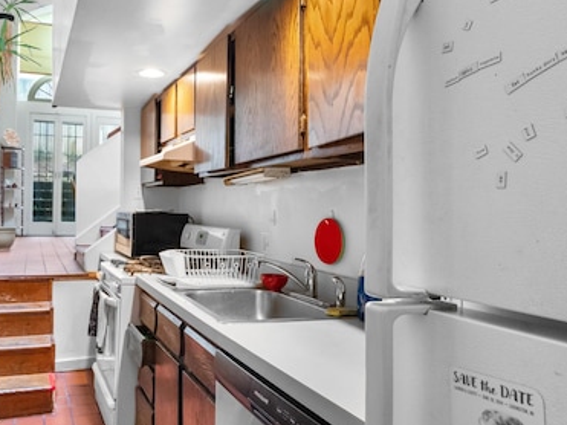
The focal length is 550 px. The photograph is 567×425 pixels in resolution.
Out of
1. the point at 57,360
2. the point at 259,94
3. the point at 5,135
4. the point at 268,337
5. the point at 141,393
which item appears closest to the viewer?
the point at 268,337

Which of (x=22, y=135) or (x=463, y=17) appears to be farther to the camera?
(x=22, y=135)

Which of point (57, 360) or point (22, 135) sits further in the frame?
point (22, 135)

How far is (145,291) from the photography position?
111 inches

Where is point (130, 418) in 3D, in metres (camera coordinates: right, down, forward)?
(-0.84, 1.13, 2.99)

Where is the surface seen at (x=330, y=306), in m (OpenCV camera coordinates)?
(0.18, 0.37, 2.17)

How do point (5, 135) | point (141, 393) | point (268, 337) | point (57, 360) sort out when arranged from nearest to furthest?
point (268, 337), point (141, 393), point (57, 360), point (5, 135)

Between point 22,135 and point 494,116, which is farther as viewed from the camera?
point 22,135

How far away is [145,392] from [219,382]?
3.93ft

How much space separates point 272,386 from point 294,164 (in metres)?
1.04

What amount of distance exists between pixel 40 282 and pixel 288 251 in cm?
234

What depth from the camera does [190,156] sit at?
303 cm

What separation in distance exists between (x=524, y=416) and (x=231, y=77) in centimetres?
231

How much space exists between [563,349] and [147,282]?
2505 millimetres

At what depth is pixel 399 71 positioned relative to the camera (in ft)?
2.26

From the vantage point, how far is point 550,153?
1.61 ft

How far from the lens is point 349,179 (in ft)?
7.18

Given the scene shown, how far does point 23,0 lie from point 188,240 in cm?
185

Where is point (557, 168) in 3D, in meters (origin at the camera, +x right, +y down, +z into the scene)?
(0.24, -0.04, 0.49)

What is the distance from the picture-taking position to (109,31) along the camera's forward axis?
263 cm

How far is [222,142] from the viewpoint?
8.76 feet

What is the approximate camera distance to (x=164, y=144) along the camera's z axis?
12.8ft

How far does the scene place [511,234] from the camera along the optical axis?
0.53m
